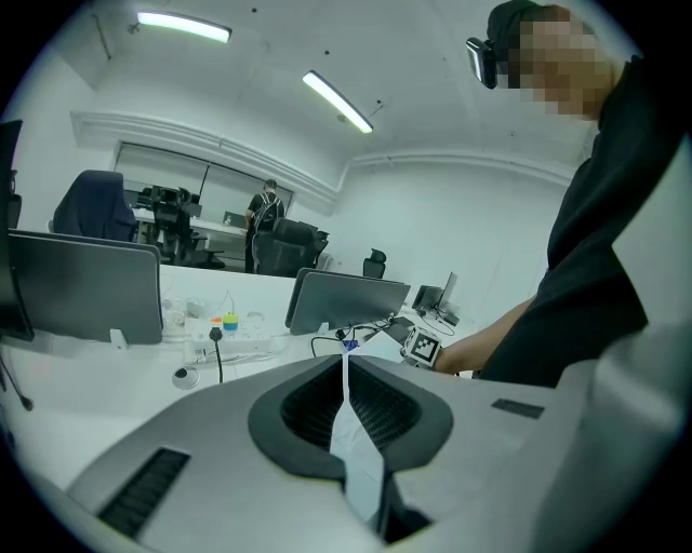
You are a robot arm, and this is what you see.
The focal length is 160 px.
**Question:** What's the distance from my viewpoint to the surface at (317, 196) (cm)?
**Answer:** 362.1 centimetres

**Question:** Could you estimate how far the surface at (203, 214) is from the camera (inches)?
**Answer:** 94.0 inches

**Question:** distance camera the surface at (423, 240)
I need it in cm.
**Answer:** 244.0 centimetres

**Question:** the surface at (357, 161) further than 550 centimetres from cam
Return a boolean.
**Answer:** False

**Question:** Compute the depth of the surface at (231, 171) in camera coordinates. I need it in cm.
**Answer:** 241.9 centimetres

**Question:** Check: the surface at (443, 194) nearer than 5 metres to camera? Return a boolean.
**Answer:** True

